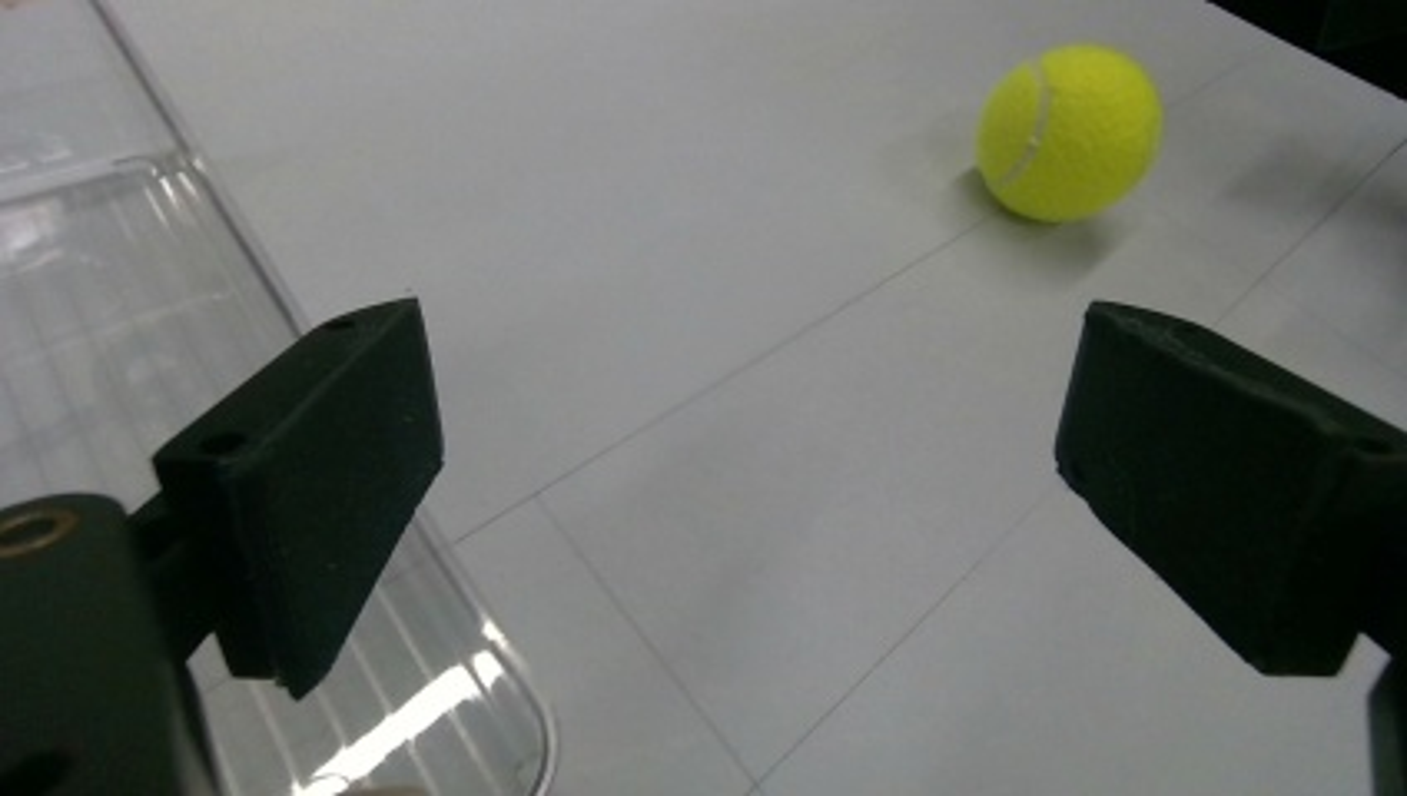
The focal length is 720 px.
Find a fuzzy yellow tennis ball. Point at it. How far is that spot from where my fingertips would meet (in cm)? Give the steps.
Where the fingertips would meet: pixel (735, 367), depth ≈ 10.8 cm
Fuzzy yellow tennis ball: pixel (1073, 117), depth ≈ 26.0 cm
Forward = object depth - fingertip depth = 26.0 - 10.8 = 15.2 cm
Right of the fingertips ≈ 13.0 cm
Down from the fingertips ≈ -9.8 cm
Straight-line distance = √(forward² + right² + down²) = √(15.2² + 13.0² + (-9.8)²) = 22.3 cm
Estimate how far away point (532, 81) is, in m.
0.31
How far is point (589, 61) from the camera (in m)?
0.32
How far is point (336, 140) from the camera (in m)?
0.27
